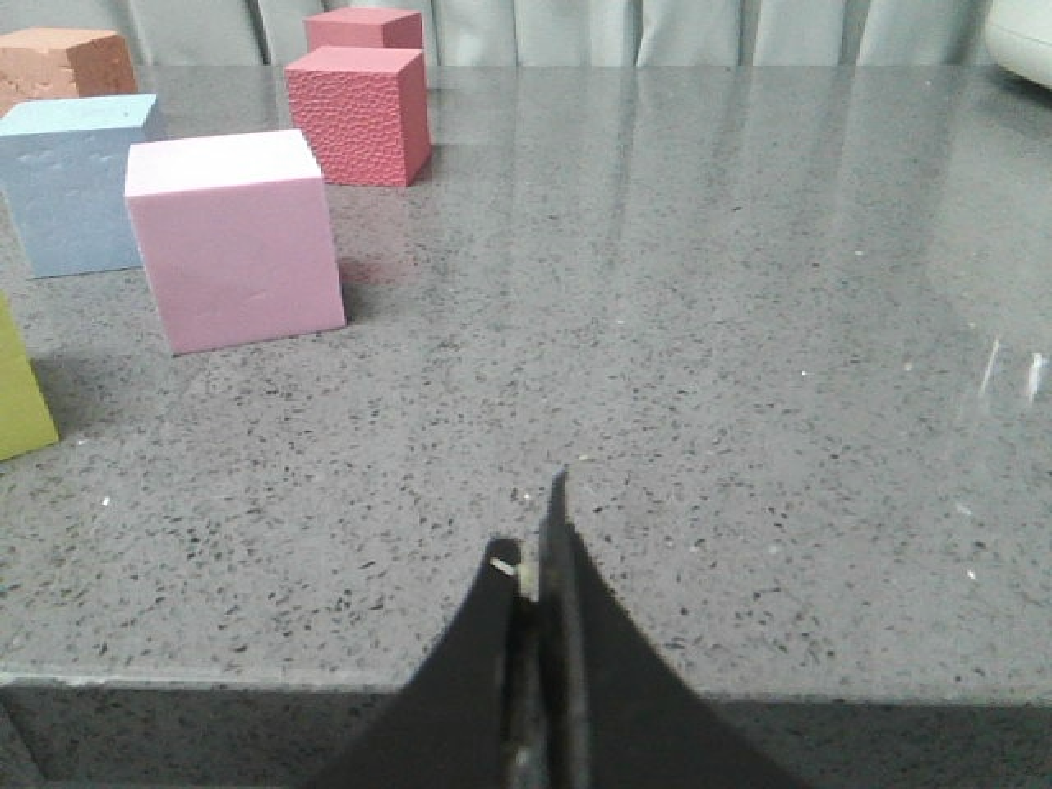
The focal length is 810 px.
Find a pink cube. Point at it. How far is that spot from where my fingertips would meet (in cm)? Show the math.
Where the fingertips would meet: at (542, 597), depth ≈ 11.7 cm
Pink cube: at (227, 212), depth ≈ 27.1 cm
Forward = object depth - fingertip depth = 27.1 - 11.7 = 15.4 cm
Right of the fingertips ≈ -10.1 cm
Down from the fingertips ≈ -8.6 cm
Straight-line distance = √(forward² + right² + down²) = √(15.4² + (-10.1)² + (-8.6)²) = 20.3 cm
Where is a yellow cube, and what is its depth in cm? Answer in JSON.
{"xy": [27, 428], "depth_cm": 24.0}
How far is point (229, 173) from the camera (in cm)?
27.7
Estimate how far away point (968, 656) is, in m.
0.179
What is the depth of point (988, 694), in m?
0.171
